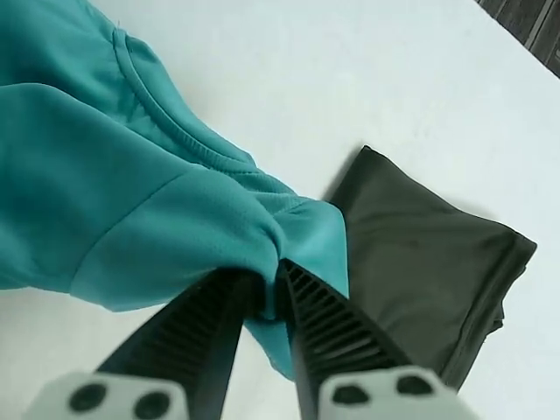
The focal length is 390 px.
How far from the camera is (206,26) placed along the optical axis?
0.286 metres

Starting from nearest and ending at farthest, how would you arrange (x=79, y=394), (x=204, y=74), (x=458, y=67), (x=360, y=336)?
1. (x=79, y=394)
2. (x=360, y=336)
3. (x=204, y=74)
4. (x=458, y=67)

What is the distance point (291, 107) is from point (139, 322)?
7.49 inches

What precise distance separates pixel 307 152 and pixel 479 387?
9.82 inches

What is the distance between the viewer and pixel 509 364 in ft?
1.146

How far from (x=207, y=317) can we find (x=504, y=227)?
0.301 metres

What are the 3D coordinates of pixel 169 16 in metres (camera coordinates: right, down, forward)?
(-0.084, -0.137, 0.280)

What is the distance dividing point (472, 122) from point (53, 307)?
0.354 metres

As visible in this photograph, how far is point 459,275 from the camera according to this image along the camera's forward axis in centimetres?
31.8

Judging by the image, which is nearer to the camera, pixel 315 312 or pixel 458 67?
pixel 315 312

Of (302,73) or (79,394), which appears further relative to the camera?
(302,73)

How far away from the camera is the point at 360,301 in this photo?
0.931ft

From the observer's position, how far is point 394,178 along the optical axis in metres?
0.308

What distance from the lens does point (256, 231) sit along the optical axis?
0.134 metres

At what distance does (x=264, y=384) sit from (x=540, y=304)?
10.21 inches

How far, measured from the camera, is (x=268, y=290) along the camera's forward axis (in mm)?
128

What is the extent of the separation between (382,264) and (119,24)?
25.2 cm

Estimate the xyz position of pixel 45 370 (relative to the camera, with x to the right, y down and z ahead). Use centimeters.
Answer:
(-15.6, 10.3, 25.4)

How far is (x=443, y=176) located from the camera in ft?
1.104

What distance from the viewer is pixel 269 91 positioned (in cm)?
29.8

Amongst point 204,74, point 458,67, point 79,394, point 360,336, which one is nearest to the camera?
point 79,394

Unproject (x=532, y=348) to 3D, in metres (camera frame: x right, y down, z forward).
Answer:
(0.220, 0.125, 0.357)

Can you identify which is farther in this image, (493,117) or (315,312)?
(493,117)
